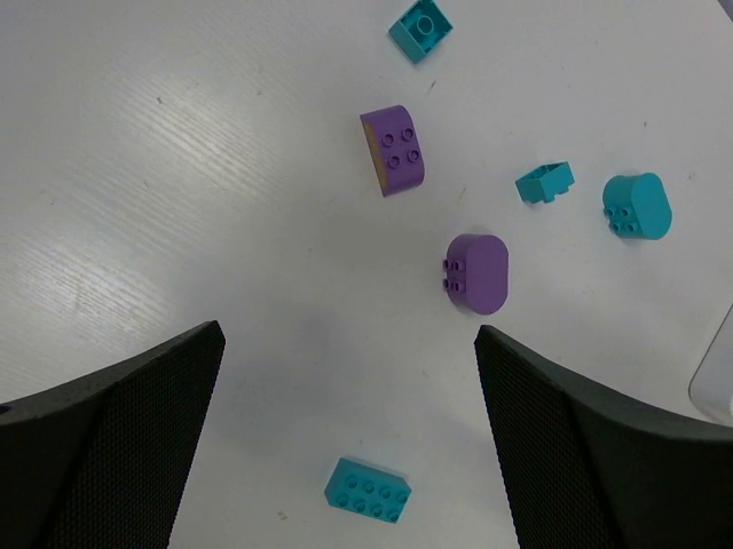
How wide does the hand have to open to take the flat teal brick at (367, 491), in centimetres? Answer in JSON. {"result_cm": 3.5}
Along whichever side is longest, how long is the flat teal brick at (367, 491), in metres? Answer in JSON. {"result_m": 0.065}
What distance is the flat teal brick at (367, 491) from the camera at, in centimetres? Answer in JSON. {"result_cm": 34.9}
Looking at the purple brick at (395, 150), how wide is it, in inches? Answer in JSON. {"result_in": 1.4}
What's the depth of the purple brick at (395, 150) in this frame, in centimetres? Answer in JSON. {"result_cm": 32.1}
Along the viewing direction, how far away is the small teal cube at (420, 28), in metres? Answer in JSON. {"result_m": 0.324}
